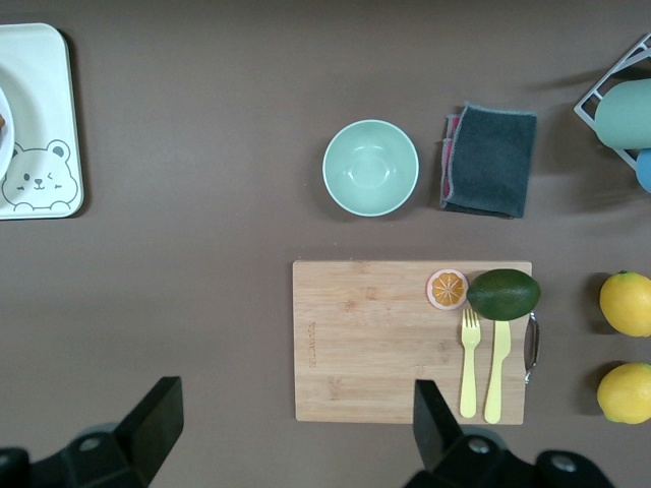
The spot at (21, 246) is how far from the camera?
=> Its depth is about 594 mm.
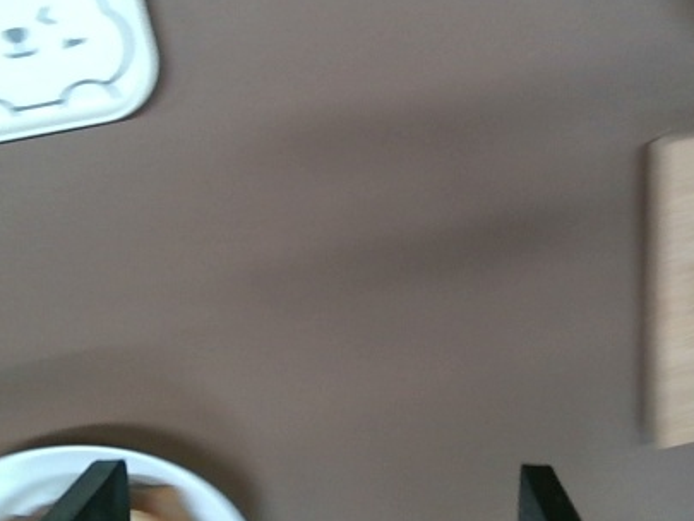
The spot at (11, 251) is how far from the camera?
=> Its depth is about 412 mm.
